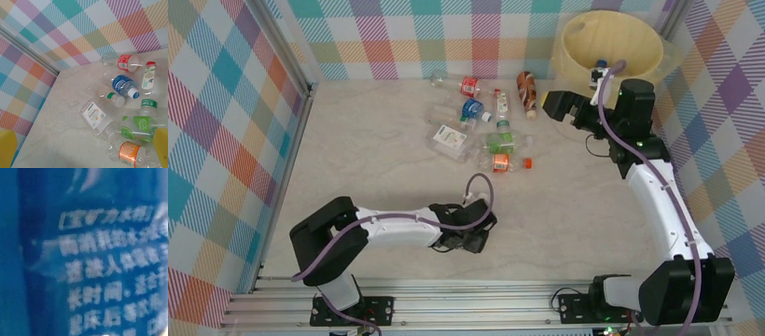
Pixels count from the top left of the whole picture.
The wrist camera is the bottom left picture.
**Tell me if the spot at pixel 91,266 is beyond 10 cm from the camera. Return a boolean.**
false

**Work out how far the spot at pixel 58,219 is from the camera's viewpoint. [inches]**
approximately 2.2 in

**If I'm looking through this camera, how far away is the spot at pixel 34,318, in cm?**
approximately 5.3 cm

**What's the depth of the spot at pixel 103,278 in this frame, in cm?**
approximately 5.9 cm

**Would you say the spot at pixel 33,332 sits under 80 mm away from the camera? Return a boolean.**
true

